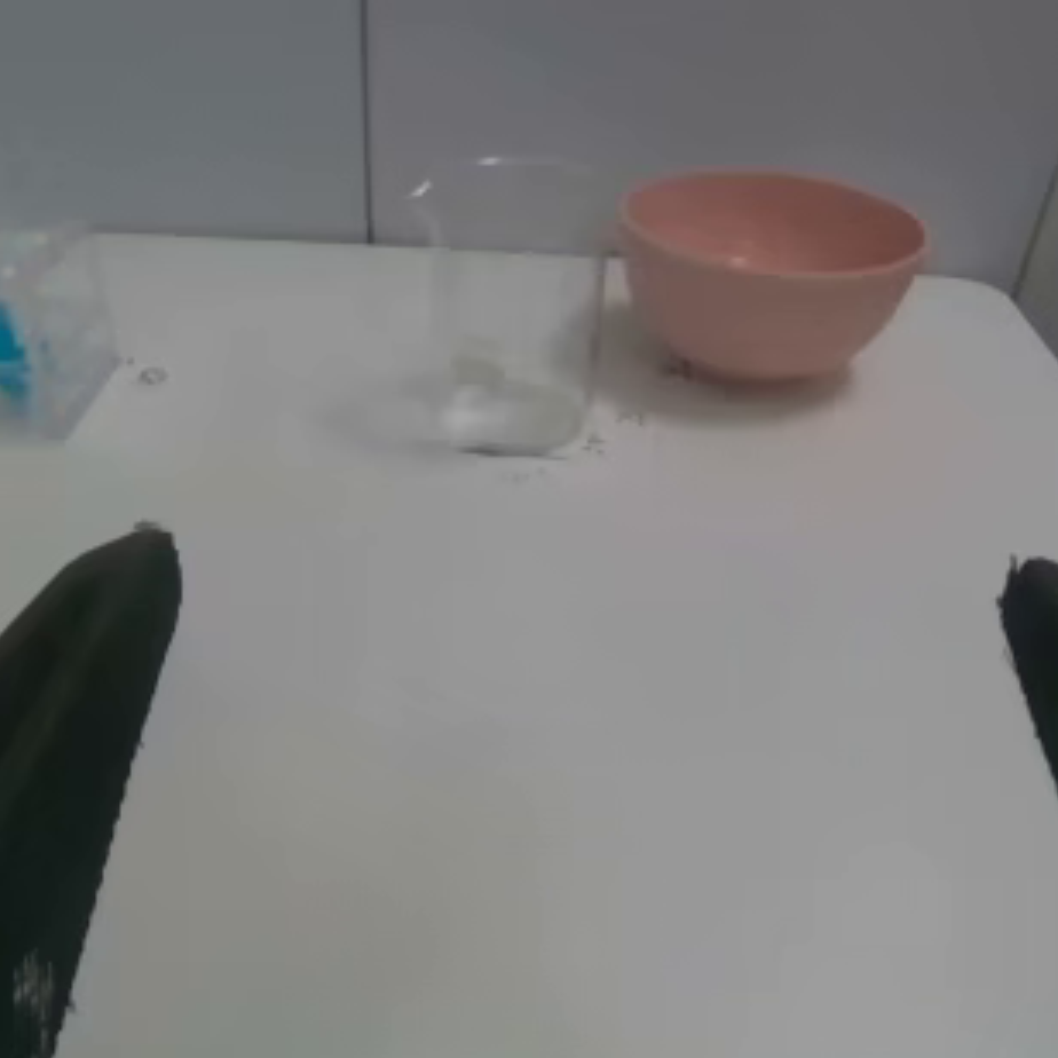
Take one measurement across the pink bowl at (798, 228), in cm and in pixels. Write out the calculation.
Actual span ≈ 12.5 cm
Edges: (630, 276), (912, 276)
Span in pixels = 912 - 630 = 282 px
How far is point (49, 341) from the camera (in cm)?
49.3
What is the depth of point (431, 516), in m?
0.46
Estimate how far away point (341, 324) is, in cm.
59.6
